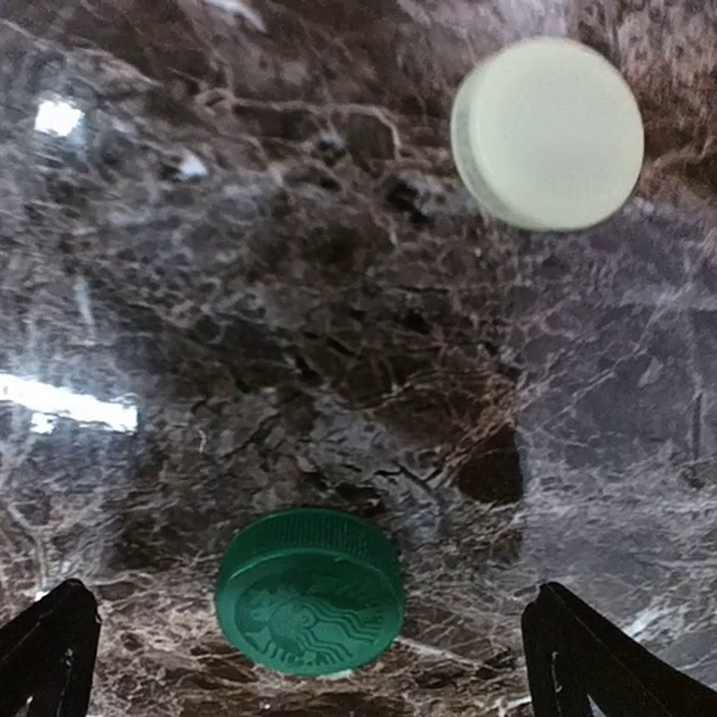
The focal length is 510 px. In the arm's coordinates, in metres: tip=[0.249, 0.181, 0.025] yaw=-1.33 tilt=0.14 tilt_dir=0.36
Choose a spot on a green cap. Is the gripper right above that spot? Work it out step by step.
Green cap: at (311, 590)
Going straight down, the gripper lands at: (313, 619)
Offset right in the image ≈ -0.001 m
Offset up in the image ≈ 0.008 m
Image right, in the arm's axes = (cos(yaw), sin(yaw)) = (cos(-1.33), sin(-1.33)) = (0.238, -0.971)
Image up, in the arm's axes = (-sin(yaw), cos(yaw)) = (0.971, 0.238)
Move = offset right · image right + offset up · image up = -0.001 · (0.238, -0.971) + 0.008 · (0.971, 0.238) = (0.008, 0.003) m
Target = tip + move = (0.249, 0.181) + (0.008, 0.003) = (0.257, 0.184) m
Distance to move = √(0.008² + 0.003²) = 0.009 m
Lined up (within 0.02 m)? 0.009 < 0.02, so yes
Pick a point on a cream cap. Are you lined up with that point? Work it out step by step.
Cream cap: at (547, 132)
Going straight down, the gripper lands at: (313, 619)
Offset right in the image ≈ 0.037 m
Offset up in the image ≈ 0.091 m
Image right, in the arm's axes = (cos(yaw), sin(yaw)) = (cos(-1.33), sin(-1.33)) = (0.238, -0.971)
Image up, in the arm's axes = (-sin(yaw), cos(yaw)) = (0.971, 0.238)
Move = offset right · image right + offset up · image up = 0.037 · (0.238, -0.971) + 0.091 · (0.971, 0.238) = (0.097, -0.014) m
Target = tip + move = (0.249, 0.181) + (0.097, -0.014) = (0.346, 0.167) m
Distance to move = √(0.097² + (-0.014)²) = 0.098 m
Lined up (within 0.02 m)? 0.098 ≥ 0.02, so no
